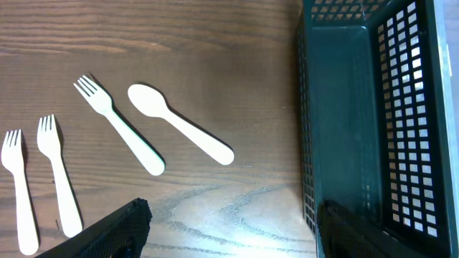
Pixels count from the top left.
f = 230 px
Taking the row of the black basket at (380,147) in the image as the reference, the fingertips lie below it.
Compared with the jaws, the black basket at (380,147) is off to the right.
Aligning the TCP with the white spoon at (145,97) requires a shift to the left.
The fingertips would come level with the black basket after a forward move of 7.3 inches.
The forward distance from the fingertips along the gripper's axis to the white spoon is 8.7 inches.
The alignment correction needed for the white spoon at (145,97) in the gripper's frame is 4.4 inches to the left and 0.9 inches down.
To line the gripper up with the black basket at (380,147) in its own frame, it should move 7.5 inches to the right and 3.1 inches down.
